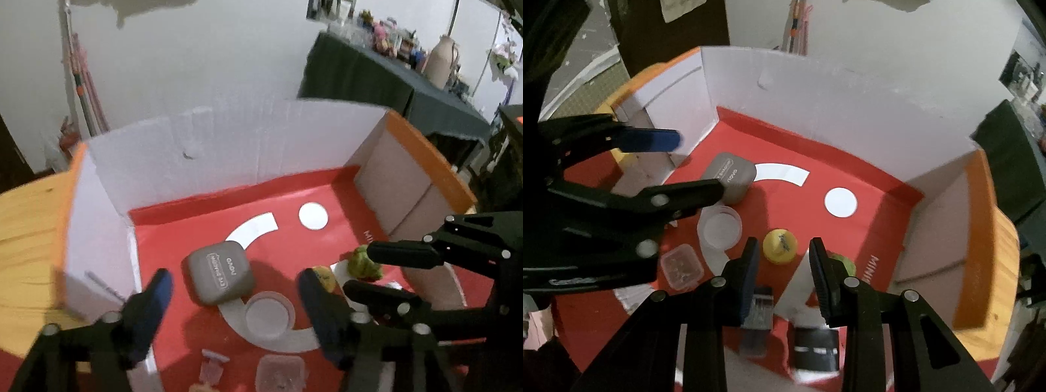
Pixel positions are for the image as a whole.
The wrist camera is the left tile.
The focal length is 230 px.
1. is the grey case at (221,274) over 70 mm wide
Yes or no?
no
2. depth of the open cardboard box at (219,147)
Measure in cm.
18.0
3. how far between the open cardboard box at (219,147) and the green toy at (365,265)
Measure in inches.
6.3
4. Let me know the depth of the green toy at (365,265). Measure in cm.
17.7
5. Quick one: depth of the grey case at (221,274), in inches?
6.9
